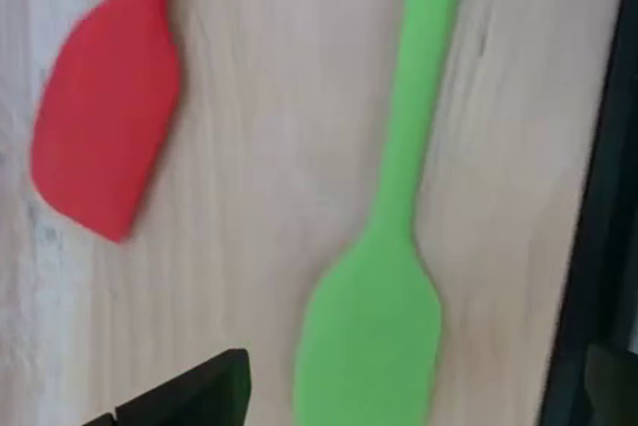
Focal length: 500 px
<question>Which way should I push the green spatula near (x=367, y=348) to get it closer to the red spatula near (x=104, y=120): right or left, from the camera's view?</question>
<answer>left</answer>
<question>Suppose two copies of the red spatula near (x=104, y=120) slid sideways at the same speed in opposite directions. Which way, left or right, is the one that exits the photo last going?</question>
<answer>right</answer>
